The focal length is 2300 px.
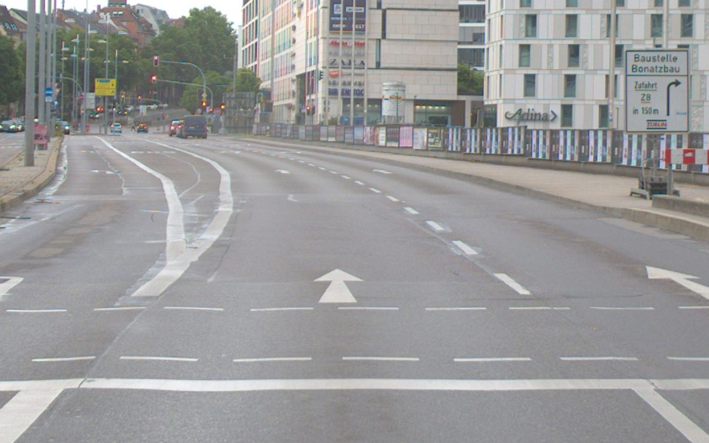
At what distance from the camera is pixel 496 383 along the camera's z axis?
13430 millimetres

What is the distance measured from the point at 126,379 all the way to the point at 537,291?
25.5 ft

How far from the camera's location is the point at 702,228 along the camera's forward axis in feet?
104

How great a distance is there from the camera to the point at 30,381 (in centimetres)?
1371

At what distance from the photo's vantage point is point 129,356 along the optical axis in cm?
1480

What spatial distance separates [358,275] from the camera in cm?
2317

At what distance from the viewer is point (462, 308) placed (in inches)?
741

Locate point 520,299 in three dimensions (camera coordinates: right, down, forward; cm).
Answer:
(141, 66, 1954)

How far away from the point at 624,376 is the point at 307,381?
75.8 inches

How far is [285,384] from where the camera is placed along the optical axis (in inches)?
526

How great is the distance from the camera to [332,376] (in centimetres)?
1372

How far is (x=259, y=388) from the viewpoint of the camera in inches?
521

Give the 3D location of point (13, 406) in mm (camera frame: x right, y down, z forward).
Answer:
(-1841, 991, 12458)

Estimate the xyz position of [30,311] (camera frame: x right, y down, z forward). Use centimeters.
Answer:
(-262, 72, 1862)
